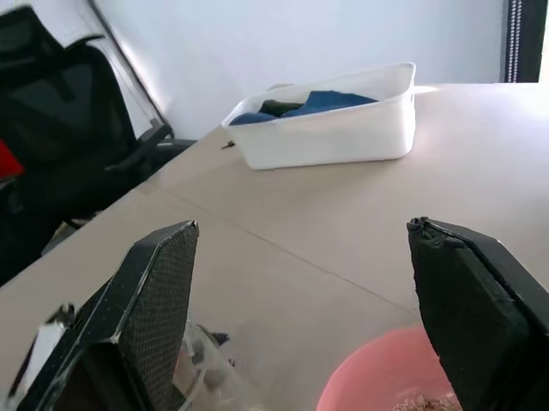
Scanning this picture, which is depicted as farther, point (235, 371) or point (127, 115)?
point (127, 115)

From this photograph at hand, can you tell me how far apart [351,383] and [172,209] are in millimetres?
411

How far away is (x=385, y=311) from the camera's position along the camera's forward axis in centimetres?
28.9

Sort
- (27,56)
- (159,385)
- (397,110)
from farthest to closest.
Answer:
1. (27,56)
2. (397,110)
3. (159,385)

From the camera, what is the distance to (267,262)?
1.254 feet

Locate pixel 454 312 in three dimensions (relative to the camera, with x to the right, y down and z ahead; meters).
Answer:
(0.040, 0.023, 0.073)

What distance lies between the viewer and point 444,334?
7.7cm

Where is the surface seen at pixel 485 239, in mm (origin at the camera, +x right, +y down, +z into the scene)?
(47, 8, 74)

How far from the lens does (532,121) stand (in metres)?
0.403

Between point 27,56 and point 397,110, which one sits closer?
point 397,110

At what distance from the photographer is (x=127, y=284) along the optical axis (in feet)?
0.209

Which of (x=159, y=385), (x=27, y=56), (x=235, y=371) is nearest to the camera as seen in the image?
(x=159, y=385)

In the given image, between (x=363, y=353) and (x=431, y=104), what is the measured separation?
432mm

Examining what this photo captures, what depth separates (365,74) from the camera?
48.7 cm

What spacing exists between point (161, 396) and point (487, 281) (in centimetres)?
6.8

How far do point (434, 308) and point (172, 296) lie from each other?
0.063m

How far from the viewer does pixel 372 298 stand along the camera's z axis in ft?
0.995

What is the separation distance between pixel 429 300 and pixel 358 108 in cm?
34.9

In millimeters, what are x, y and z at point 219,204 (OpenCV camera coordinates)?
(-77, -2, 514)

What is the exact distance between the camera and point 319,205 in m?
0.430

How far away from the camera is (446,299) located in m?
0.076

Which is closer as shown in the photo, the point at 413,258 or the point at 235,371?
the point at 413,258

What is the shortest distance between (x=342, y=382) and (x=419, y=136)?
359mm
